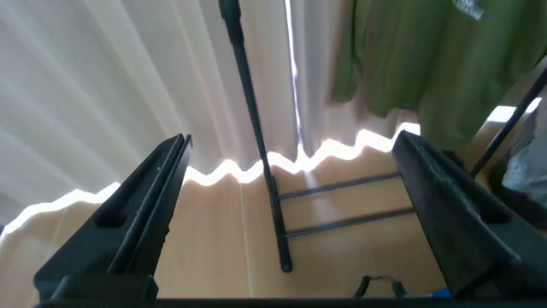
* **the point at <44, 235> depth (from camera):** 1168 mm
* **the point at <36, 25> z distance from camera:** 658 mm
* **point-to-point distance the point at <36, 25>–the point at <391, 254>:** 1192 mm
